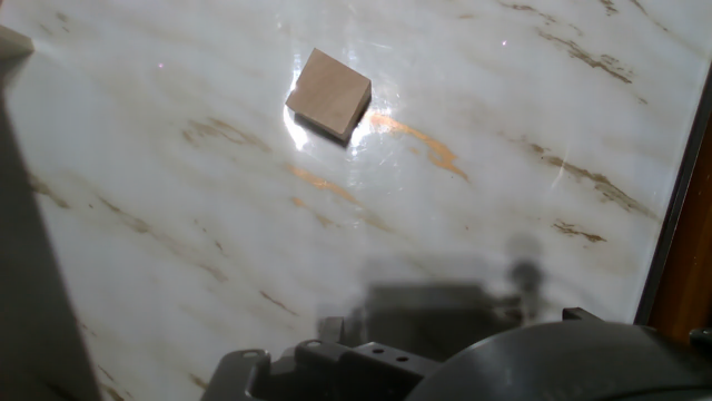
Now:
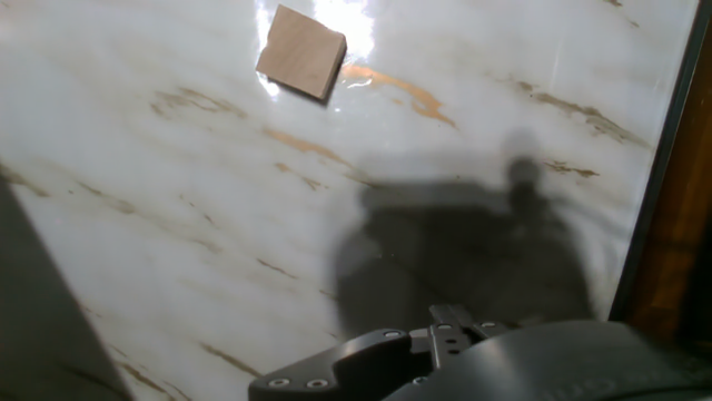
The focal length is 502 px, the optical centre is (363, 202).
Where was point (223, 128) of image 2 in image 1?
[245, 159]
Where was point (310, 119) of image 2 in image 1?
[330, 159]
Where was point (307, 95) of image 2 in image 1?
[329, 135]
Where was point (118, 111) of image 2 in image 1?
[150, 134]
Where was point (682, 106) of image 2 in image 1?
[688, 182]
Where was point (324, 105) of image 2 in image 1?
[344, 146]
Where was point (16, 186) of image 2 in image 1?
[39, 195]
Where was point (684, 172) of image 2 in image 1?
[691, 245]
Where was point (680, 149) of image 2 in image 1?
[686, 223]
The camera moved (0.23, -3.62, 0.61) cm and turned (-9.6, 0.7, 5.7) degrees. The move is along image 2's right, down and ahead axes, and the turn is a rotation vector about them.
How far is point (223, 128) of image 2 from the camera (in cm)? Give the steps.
In image 1: (245, 159)
Lens distortion: small
Without the rotation = (245, 159) rotated by (9.6, -0.7, -5.7) degrees = (227, 85)
Disparity in y = 85 - 128 = -43 px
Pixels from centre = 85 - 202 = -117 px
Depth = (focal length × move down - pixels from centre × move ahead) / disparity = (502 × (-3.62) - (-117) × 0.61) / (-43) = (-1817.24 - (-71.37)) / (-43) = -1745.87 / (-43) = 40.6 cm
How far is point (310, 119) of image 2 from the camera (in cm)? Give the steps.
In image 1: (330, 159)
Lens distortion: small
Without the rotation = (330, 159) rotated by (9.6, -0.7, -5.7) degrees = (314, 76)
Disparity in y = 76 - 119 = -43 px
Pixels from centre = 76 - 202 = -126 px
Depth = (focal length × move down - pixels from centre × move ahead) / disparity = (502 × (-3.62) - (-126) × 0.61) / (-43) = (-1817.24 - (-76.86)) / (-43) = -1740.38 / (-43) = 40.5 cm
